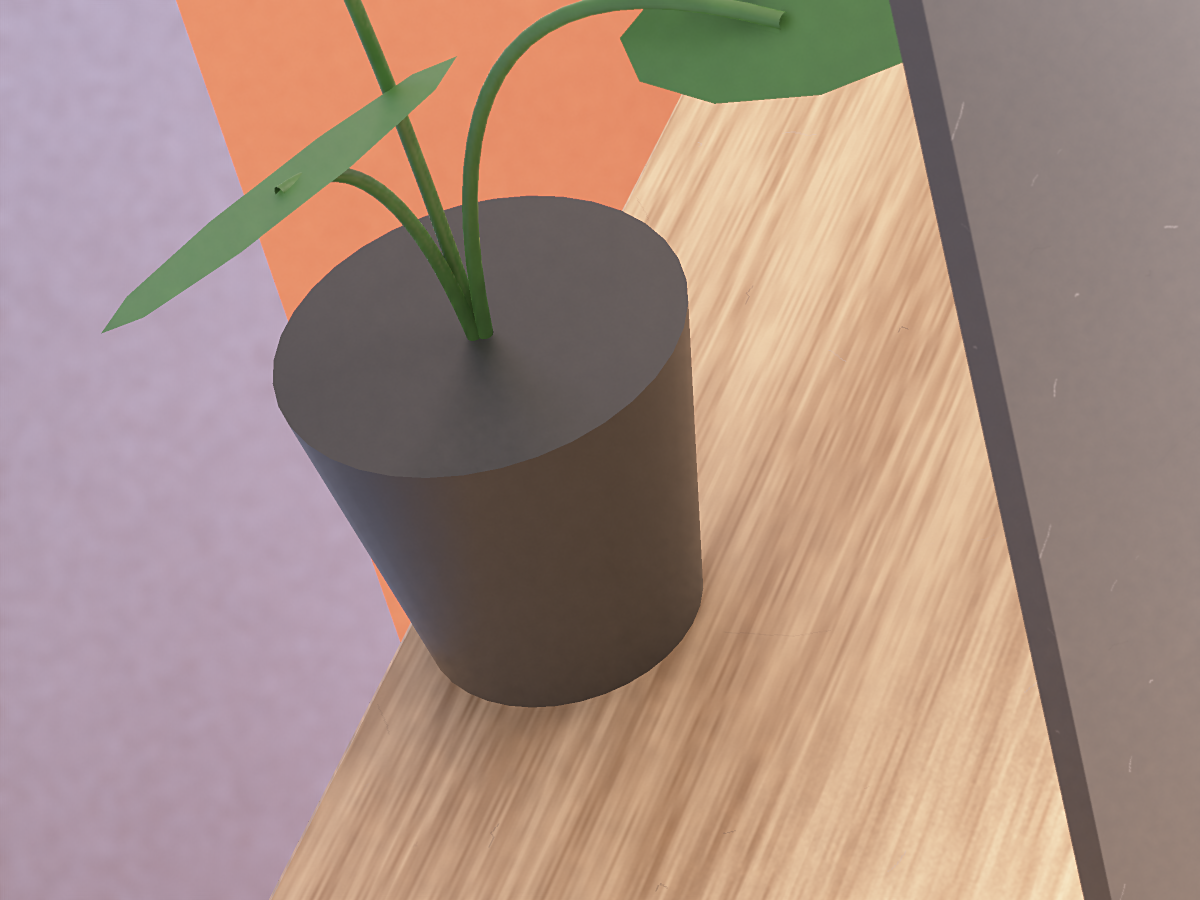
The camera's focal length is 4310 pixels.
When you look at this photo, can you tell me which of the two, the spot at pixel x=154, y=226 or the spot at pixel x=526, y=185, is positioned farther away from the camera that took it?
Answer:
the spot at pixel x=526, y=185
What depth would a depth sensor at the camera report for the spot at pixel x=471, y=642?
Answer:
1.11m
Which of the spot at pixel x=155, y=20 and the spot at pixel x=534, y=623 is at the greater distance from the camera?
Answer:
the spot at pixel x=155, y=20
Of the spot at pixel x=190, y=480 and the spot at pixel x=647, y=548, which has the smaller depth?
Answer:
the spot at pixel x=647, y=548
Distance, the spot at pixel x=154, y=226 to the spot at pixel x=155, y=20?
Answer:
0.07m
